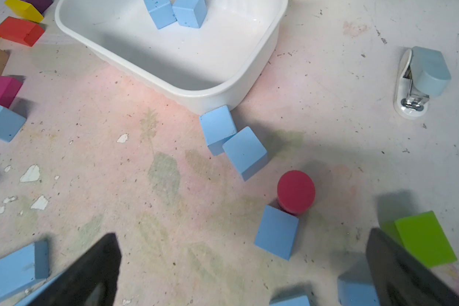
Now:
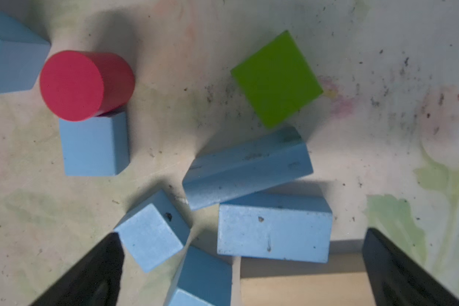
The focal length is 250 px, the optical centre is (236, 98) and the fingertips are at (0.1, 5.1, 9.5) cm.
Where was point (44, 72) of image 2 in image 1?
[283, 176]
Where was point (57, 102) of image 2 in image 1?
[285, 196]
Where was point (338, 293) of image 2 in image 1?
out of view
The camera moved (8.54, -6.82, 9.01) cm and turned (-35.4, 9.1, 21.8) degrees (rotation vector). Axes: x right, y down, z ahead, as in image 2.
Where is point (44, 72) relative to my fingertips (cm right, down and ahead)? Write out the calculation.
Same point in image 1: (283, 176)
Lens distortion: small
Without the rotation = (283, 176) rotated by (35.4, -9.1, -21.8) degrees = (238, 4)
Shift in x = 238 - 44 = 194 px
Pixels from centre = 238 - 236 = 2 px
Depth = (focal length * move right - pixels from centre * move ahead) / shift = (250 * 8.54 - 2 * 9.01) / 194 = (2135 - 18.02) / 194 = 2116.98 / 194 = 10.9 cm
Right of the camera = (x - centre x) * depth / focal length = (44 - 236) * 10.9 / 250 = -8.4 cm
Down from the camera = (y - centre y) * depth / focal length = (72 - 98) * 10.9 / 250 = -1.1 cm
From the fingertips = (right, down, depth) - fingertips = (-8.4, -1.1, 10.9) - (0.1, 5.1, 9.5) = (-8.5, -6.2, 1.4) cm
Between the fingers? no
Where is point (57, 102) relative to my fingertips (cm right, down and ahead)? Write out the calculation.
Same point in image 1: (285, 196)
Lens distortion: small
Without the rotation = (285, 196) rotated by (35.4, -9.1, -21.8) degrees = (246, 22)
Shift in x = 246 - 57 = 189 px
Pixels from centre = 246 - 236 = 10 px
Depth = (focal length * move right - pixels from centre * move ahead) / shift = (250 * 8.54 - 10 * 9.01) / 189 = (2135 - 90.1) / 189 = 2044.9 / 189 = 10.8 cm
Right of the camera = (x - centre x) * depth / focal length = (57 - 236) * 10.8 / 250 = -7.7 cm
Down from the camera = (y - centre y) * depth / focal length = (102 - 98) * 10.8 / 250 = 0.2 cm
From the fingertips = (right, down, depth) - fingertips = (-7.7, 0.2, 10.8) - (0.1, 5.1, 9.5) = (-7.8, -4.9, 1.3) cm
Between the fingers? no
